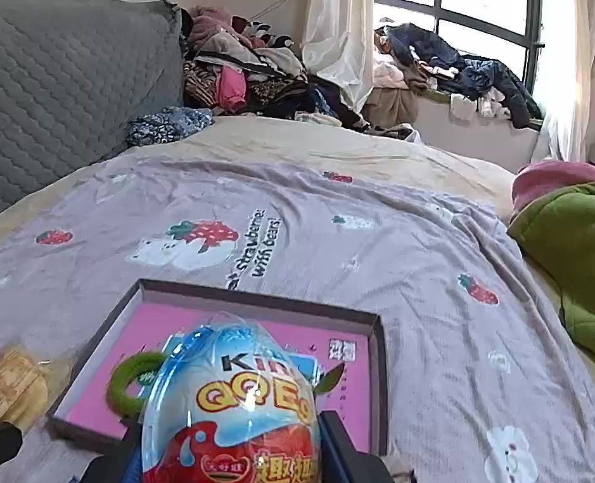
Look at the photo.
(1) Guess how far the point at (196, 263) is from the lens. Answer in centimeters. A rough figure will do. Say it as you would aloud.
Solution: Fifty-five centimetres.
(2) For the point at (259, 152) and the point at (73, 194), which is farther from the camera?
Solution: The point at (259, 152).
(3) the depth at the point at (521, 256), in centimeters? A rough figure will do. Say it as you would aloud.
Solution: Sixty-six centimetres.
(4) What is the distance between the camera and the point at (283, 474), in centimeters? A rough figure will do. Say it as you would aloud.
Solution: Eight centimetres.
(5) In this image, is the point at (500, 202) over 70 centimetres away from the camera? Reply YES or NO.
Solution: YES.
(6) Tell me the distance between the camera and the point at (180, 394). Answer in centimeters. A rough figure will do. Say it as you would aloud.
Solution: Nine centimetres.
